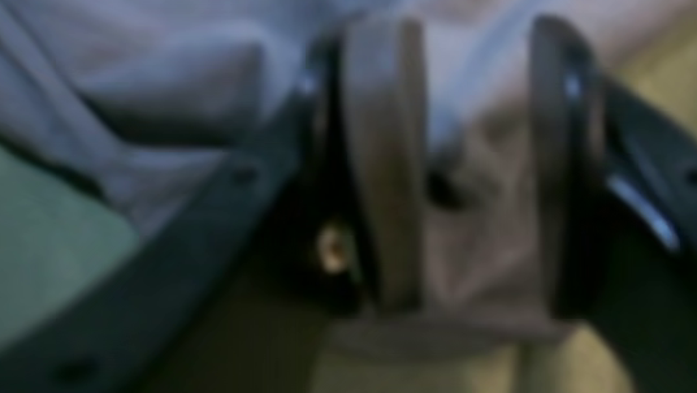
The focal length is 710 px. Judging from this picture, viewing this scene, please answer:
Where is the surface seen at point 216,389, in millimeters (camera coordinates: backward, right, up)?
(-72, -12, -18)

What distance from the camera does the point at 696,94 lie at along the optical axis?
0.224 metres

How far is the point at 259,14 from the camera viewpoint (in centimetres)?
23.8

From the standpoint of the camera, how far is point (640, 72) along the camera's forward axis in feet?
0.745

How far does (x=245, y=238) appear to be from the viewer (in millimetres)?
77

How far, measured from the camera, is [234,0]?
242 millimetres

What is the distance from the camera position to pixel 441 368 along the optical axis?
0.741 feet

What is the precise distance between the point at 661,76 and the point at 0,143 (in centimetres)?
23.7

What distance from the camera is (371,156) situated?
0.304 ft

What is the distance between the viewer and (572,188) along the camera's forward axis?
85mm

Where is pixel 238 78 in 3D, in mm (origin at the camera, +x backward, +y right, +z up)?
(-221, -32, 36)

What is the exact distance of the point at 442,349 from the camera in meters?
0.224

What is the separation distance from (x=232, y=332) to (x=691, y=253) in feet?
0.149

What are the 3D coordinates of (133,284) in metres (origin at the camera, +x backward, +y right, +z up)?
(-0.072, -0.020, -0.008)
